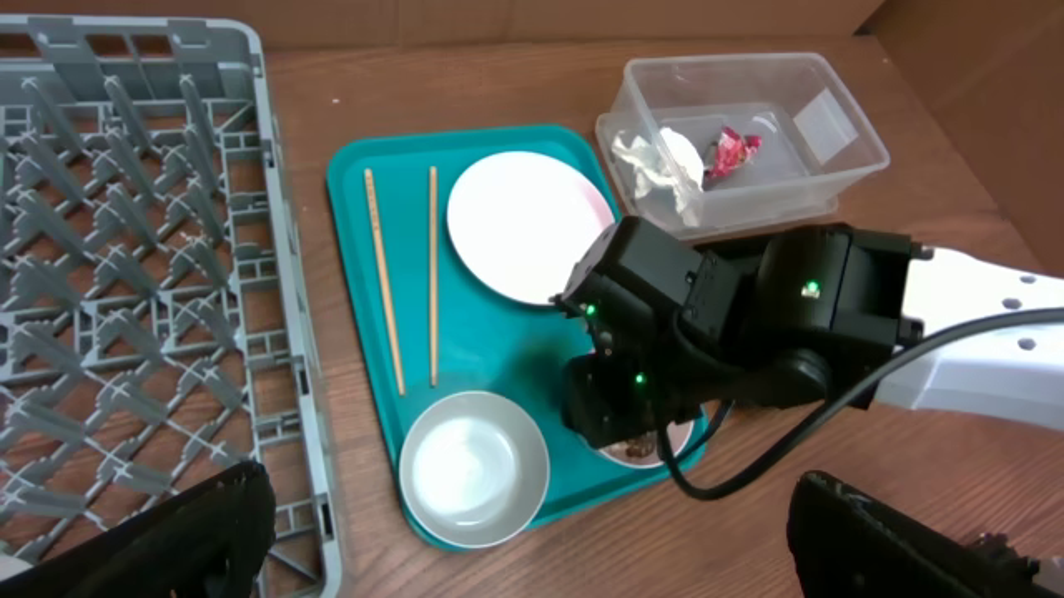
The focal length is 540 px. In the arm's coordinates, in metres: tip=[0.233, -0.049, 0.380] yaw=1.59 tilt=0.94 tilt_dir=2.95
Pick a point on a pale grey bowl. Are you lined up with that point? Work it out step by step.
Pale grey bowl: pixel (474, 459)
Going straight down, the gripper lands at: (396, 546)
Error right in the picture ≈ 0.058 m
Error up in the picture ≈ 0.071 m
Picture right, in the arm's axes = (cos(yaw), sin(yaw)) = (cos(1.59), sin(1.59)) = (-0.019, 1.000)
Picture up, in the arm's axes = (-sin(yaw), cos(yaw)) = (-1.000, -0.019)
Move = error right × picture right + error up × picture up = 0.058 × (-0.019, 1.000) + 0.071 × (-1.000, -0.019) = (-0.072, 0.057) m
New position = tip + move = (0.233, -0.049) + (-0.072, 0.057) = (0.161, 0.008) m
Length of the move = √((-0.072)² + 0.057²) = 0.092 m
Lined up (within 0.02 m)? 0.092 ≥ 0.02, so no
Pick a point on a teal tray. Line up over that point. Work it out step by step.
Teal tray: pixel (507, 364)
Going straight down, the gripper lands at: (396, 546)
Error right in the picture ≈ 0.086 m
Error up in the picture ≈ 0.161 m
Picture right, in the arm's axes = (cos(yaw), sin(yaw)) = (cos(1.59), sin(1.59)) = (-0.019, 1.000)
Picture up, in the arm's axes = (-sin(yaw), cos(yaw)) = (-1.000, -0.019)
Move = error right × picture right + error up × picture up = 0.086 × (-0.019, 1.000) + 0.161 × (-1.000, -0.019) = (-0.163, 0.083) m
New position = tip + move = (0.233, -0.049) + (-0.163, 0.083) = (0.070, 0.034) m
Length of the move = √((-0.163)² + 0.083²) = 0.183 m
Lined up to begin with (within 0.02 m)? 0.183 ≥ 0.02, so no
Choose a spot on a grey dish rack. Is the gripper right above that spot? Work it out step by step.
Grey dish rack: pixel (160, 376)
Going straight down, the gripper lands at: (396, 546)
Error right in the picture ≈ -0.199 m
Error up in the picture ≈ 0.120 m
Picture right, in the arm's axes = (cos(yaw), sin(yaw)) = (cos(1.59), sin(1.59)) = (-0.019, 1.000)
Picture up, in the arm's axes = (-sin(yaw), cos(yaw)) = (-1.000, -0.019)
Move = error right × picture right + error up × picture up = -0.199 × (-0.019, 1.000) + 0.120 × (-1.000, -0.019) = (-0.116, -0.201) m
New position = tip + move = (0.233, -0.049) + (-0.116, -0.201) = (0.117, -0.250) m
Length of the move = √((-0.116)² + (-0.201)²) = 0.232 m
Lined up (within 0.02 m)? 0.232 ≥ 0.02, so no
